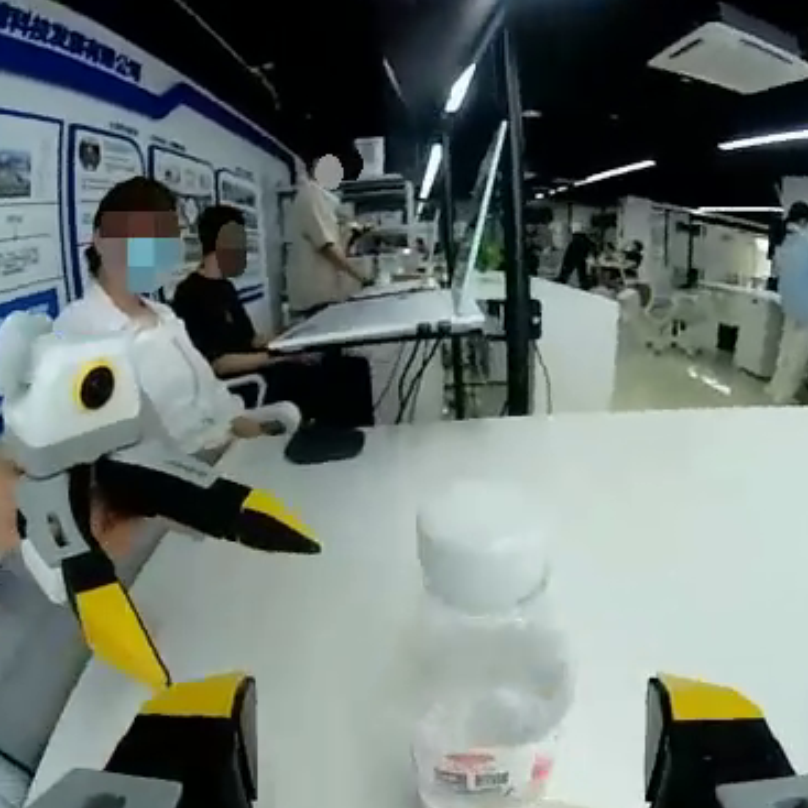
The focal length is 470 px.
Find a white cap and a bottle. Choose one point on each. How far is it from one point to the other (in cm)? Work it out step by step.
White cap: pixel (483, 542), depth: about 9.9 cm
Bottle: pixel (487, 641), depth: about 10.9 cm
Difference in the image plane: about 2.7 cm
Depth difference = 10.9 - 9.9 = 1.0 cm
Straight-line distance = sqrt(difference in the image plane^2 + depth difference^2) = sqrt(2.7^2 + 1.0^2) = 2.9 cm
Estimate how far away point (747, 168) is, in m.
3.52
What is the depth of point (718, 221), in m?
3.95
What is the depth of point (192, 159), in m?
2.33
